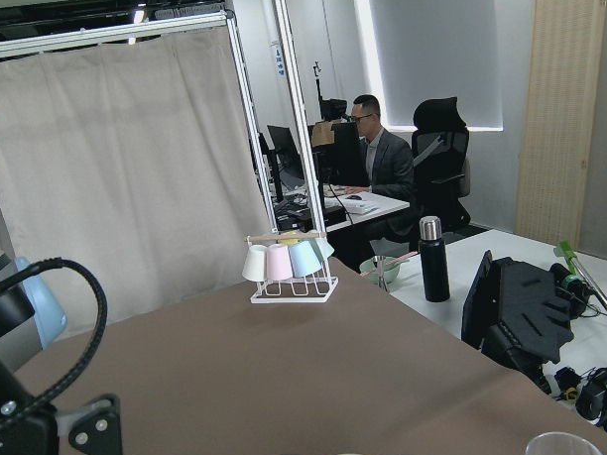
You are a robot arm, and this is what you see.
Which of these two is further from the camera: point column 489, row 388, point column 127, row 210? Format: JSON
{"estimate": "point column 127, row 210"}

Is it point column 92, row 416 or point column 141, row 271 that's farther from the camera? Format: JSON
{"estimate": "point column 141, row 271"}

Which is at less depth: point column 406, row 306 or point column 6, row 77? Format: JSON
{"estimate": "point column 406, row 306"}

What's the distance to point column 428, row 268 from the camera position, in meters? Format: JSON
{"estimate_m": 1.29}

